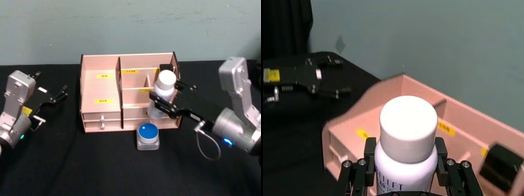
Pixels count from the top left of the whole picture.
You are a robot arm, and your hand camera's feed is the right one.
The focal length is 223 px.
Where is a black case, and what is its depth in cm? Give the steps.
Pixel: (500, 165)
Opposite edges: (492, 183), (509, 149)
Size in the image = sqrt((509 - 492)^2 + (183 - 149)^2) = 38 px
True size ≈ 4.5 cm
Depth = focal length * true size / size in the image = 223 * 4.5 / 38 = 26.4 cm
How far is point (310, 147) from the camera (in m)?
0.432
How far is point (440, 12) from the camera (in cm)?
52.5
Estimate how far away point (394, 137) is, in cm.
11.6
